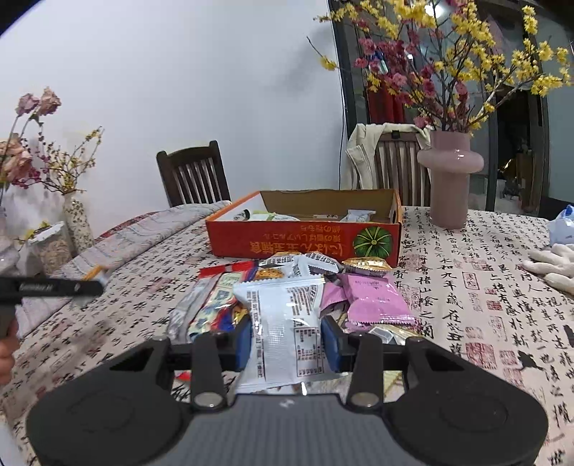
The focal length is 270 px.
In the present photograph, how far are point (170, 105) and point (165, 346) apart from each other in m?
1.20

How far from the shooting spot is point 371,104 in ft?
3.88

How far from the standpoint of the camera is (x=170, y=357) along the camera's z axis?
0.08m

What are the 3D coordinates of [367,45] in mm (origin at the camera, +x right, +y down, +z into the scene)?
(164, -443, 405)

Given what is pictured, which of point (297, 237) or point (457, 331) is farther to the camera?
point (297, 237)

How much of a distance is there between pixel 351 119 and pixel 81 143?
1608 millimetres

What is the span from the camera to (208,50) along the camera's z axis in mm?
1074

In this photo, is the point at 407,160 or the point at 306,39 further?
the point at 306,39

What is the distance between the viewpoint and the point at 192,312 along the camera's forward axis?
9.88 inches

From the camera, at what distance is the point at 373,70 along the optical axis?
38.8cm

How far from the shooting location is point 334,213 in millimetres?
568

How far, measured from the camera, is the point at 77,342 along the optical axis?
267 millimetres

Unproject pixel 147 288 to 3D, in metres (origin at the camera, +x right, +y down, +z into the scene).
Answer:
(-0.225, 0.047, 0.386)

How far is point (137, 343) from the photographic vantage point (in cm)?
26.8

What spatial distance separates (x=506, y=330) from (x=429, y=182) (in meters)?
1.12

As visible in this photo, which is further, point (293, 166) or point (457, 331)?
point (293, 166)

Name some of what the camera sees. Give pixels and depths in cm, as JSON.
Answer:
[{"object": "red cardboard box", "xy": [305, 242], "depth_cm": 38.5}, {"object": "table", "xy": [477, 308], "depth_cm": 24.8}, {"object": "white packet", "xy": [283, 323], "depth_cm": 13.1}]

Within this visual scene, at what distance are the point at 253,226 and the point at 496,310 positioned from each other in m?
0.36
